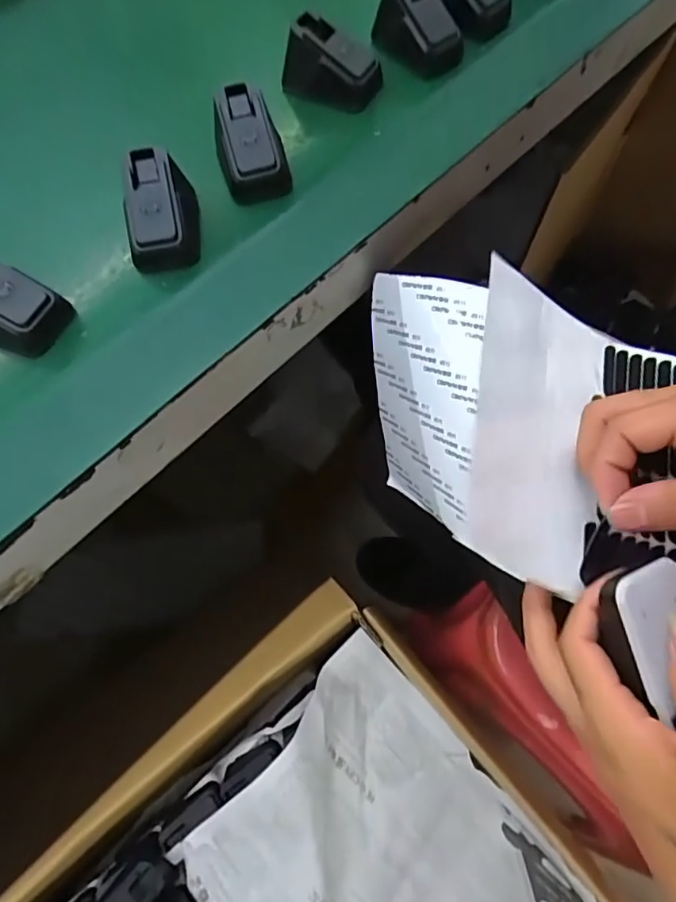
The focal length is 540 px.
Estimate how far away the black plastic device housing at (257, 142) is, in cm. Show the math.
Edges: (231, 85), (264, 200)
True size ~ 8.1 cm
Apparent size = sqrt((264 - 231)**2 + (200 - 85)**2) = 120 px
Depth = focal length * true size / apparent size = 540 * 8.1 / 120 = 36.5 cm
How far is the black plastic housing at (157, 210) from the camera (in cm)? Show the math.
Edges: (152, 147), (170, 270)
True size ~ 7.9 cm
Apparent size = sqrt((170 - 152)**2 + (270 - 147)**2) = 124 px
Depth = focal length * true size / apparent size = 540 * 7.9 / 124 = 34.4 cm
